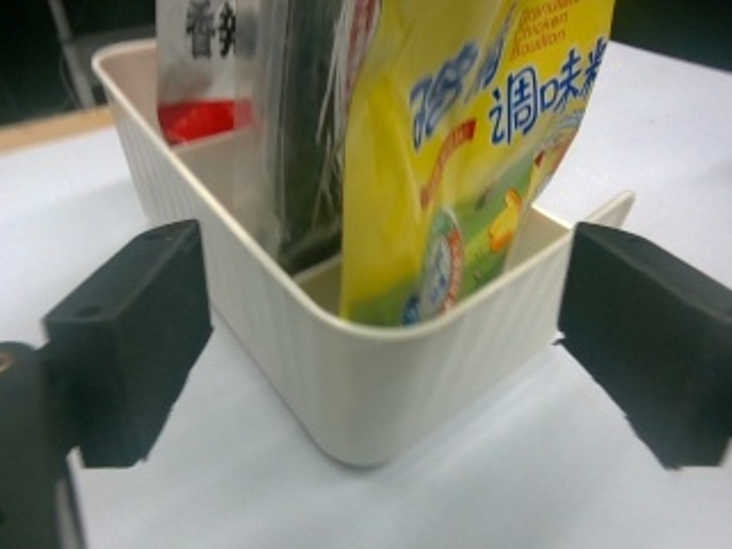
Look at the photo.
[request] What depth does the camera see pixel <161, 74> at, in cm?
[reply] 22.2 cm
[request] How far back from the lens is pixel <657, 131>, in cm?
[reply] 43.0 cm
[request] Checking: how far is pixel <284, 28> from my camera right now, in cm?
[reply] 12.1 cm
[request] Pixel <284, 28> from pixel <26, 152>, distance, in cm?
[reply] 34.4 cm
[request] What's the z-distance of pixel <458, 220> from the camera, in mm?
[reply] 156 mm
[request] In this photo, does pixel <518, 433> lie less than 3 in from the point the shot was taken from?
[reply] no
